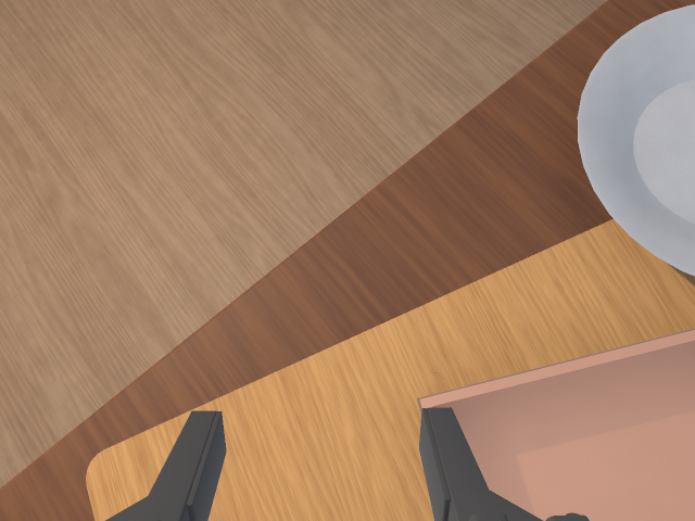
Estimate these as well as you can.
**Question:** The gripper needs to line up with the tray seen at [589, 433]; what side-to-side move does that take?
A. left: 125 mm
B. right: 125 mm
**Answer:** B. right: 125 mm

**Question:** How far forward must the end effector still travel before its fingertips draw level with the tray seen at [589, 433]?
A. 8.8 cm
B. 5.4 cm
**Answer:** A. 8.8 cm

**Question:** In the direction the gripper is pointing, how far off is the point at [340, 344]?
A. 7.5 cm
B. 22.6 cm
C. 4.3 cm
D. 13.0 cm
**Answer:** D. 13.0 cm

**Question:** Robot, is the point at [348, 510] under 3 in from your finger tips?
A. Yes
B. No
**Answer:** B. No

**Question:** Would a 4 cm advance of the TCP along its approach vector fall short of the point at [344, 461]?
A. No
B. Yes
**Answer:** B. Yes

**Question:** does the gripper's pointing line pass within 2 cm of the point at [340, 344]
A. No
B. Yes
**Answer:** A. No

